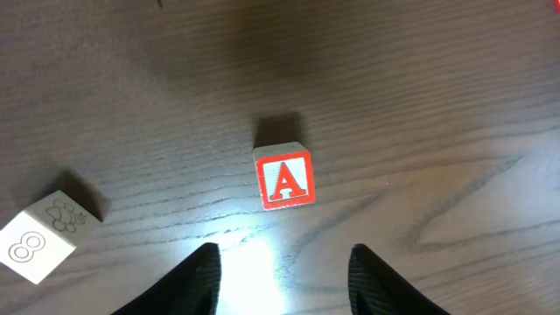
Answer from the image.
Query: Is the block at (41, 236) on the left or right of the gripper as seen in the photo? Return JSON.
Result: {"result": "left"}
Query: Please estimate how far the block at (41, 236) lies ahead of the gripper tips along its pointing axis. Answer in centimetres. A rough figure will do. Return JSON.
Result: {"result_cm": 4}
